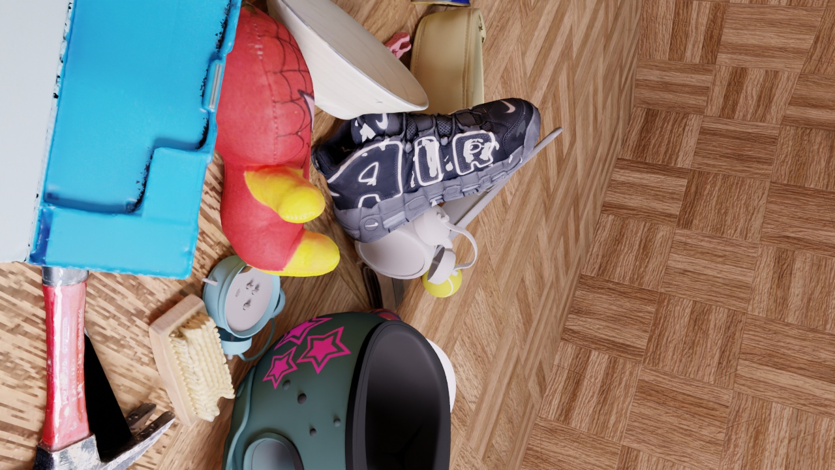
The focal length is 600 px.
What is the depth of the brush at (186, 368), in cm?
51.3
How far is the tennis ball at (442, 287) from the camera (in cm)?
97.3
